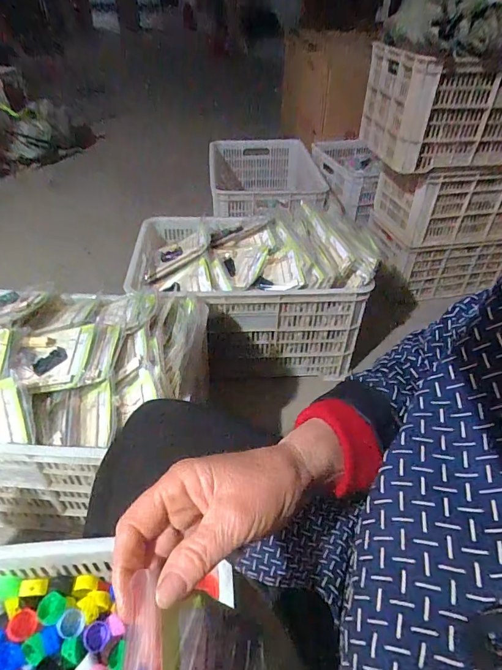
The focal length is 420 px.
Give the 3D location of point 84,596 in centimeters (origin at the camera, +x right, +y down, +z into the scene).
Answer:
(-22.1, 34.6, 55.0)

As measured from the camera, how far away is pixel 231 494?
24.4 centimetres

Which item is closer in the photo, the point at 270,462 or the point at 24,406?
the point at 270,462

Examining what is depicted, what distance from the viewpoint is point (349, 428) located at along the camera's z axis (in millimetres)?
309

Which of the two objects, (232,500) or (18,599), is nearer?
(232,500)

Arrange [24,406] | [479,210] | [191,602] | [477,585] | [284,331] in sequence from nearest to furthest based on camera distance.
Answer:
[477,585]
[191,602]
[24,406]
[284,331]
[479,210]

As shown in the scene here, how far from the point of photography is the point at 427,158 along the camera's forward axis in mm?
1108

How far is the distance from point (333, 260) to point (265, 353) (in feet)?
0.977

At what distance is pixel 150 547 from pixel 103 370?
1.751 feet

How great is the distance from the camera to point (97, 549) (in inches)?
20.58

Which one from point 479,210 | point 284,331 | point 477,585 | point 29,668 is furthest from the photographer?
point 479,210

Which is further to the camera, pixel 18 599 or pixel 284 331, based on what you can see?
pixel 284 331

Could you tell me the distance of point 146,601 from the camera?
0.224 meters

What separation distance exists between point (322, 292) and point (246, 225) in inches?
12.93

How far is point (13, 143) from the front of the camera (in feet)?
7.005

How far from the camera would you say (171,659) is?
0.695 feet

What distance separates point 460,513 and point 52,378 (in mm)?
705

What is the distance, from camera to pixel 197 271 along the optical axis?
40.68 inches

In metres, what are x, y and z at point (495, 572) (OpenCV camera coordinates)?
(0.102, 0.099, 0.173)

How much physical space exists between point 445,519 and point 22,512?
81.7 centimetres

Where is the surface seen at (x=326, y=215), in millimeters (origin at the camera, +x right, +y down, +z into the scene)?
(202, -319, 1111)

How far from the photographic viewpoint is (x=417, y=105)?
1018 millimetres

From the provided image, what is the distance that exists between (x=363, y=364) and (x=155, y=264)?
2.164 feet
